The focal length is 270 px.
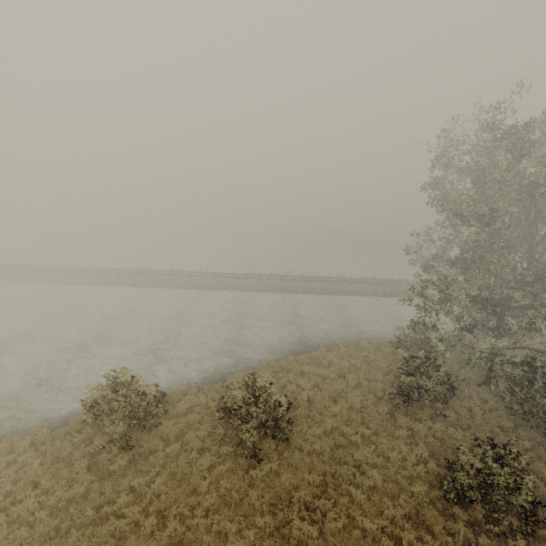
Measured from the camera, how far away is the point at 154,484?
9.55 metres

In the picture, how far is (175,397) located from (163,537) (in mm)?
6347

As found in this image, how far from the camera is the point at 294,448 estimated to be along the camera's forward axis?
38.4 feet

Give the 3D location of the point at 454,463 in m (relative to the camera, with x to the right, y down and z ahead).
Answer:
(6.64, 6.98, 9.99)

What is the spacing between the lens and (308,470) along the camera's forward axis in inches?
418

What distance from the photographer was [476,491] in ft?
30.3

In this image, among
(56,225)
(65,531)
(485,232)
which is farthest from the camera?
(56,225)

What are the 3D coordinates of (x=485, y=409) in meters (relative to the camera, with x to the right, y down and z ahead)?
(11.17, 7.18, 14.32)

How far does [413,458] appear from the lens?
37.1ft

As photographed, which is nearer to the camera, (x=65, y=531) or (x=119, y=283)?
(x=65, y=531)

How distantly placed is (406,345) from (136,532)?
16175 mm

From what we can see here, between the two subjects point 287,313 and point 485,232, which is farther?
point 287,313

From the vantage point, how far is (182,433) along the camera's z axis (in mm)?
12203

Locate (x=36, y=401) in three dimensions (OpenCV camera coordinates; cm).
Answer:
(-1203, 652, 1387)

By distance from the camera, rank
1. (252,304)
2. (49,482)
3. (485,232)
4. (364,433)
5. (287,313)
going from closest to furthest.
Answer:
(49,482)
(364,433)
(485,232)
(287,313)
(252,304)

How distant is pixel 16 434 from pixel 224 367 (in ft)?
32.1

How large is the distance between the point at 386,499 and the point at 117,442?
1063 centimetres

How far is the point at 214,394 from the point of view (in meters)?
14.4

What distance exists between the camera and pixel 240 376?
614 inches

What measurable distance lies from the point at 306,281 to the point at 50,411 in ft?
86.7

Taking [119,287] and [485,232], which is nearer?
[485,232]

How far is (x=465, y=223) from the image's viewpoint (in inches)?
515
